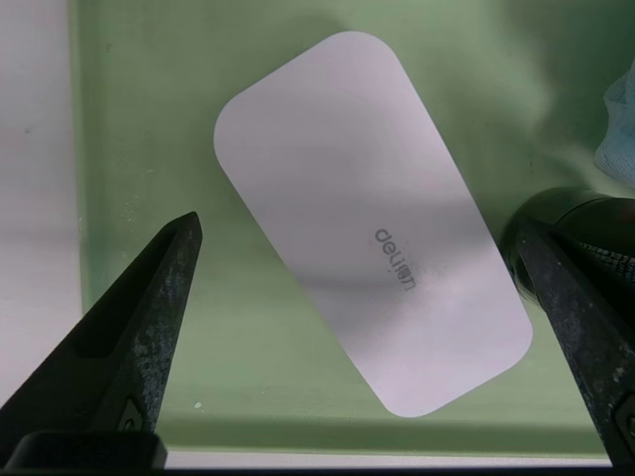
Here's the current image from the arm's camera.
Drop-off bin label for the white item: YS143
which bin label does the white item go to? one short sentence The white item goes to the bin labelled YS143.
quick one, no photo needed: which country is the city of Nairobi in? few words Kenya
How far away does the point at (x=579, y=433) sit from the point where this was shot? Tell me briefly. About 19.3 cm from the camera.
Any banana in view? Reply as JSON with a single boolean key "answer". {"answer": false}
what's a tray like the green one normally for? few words Holding or carrying items
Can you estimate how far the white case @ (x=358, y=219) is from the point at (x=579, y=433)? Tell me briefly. About 15.9 cm, straight-line.
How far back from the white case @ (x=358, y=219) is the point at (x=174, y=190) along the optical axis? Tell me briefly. 2.3 cm farther.
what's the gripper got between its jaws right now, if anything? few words Nothing gripped
